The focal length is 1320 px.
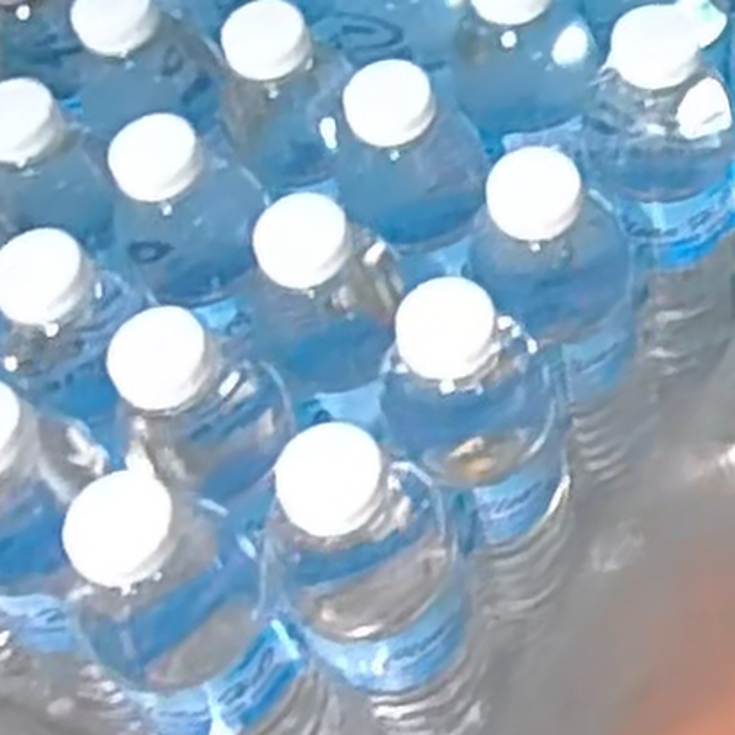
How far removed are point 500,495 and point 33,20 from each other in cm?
28.0

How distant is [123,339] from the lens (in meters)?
0.428

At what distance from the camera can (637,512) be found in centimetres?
59.2

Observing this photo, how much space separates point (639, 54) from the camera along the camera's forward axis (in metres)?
0.456

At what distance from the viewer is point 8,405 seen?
42.8 centimetres

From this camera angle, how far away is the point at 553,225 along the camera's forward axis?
0.432 m

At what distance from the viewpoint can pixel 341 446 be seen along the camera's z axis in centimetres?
39.4

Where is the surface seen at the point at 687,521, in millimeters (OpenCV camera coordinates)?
(144, 69, 597)

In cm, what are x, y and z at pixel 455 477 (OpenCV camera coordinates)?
(3.0, 3.6, 44.6)

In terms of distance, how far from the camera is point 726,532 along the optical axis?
595 millimetres

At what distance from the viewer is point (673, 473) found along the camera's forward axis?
1.950 feet

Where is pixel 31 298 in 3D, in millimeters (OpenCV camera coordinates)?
(-110, -24, 453)

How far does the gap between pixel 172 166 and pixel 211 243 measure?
0.046 metres

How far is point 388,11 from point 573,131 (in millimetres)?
90

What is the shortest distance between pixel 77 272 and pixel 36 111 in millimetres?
78

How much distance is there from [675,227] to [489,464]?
0.403 ft

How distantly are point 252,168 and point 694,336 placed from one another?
21.6 cm

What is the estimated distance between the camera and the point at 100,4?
0.506m
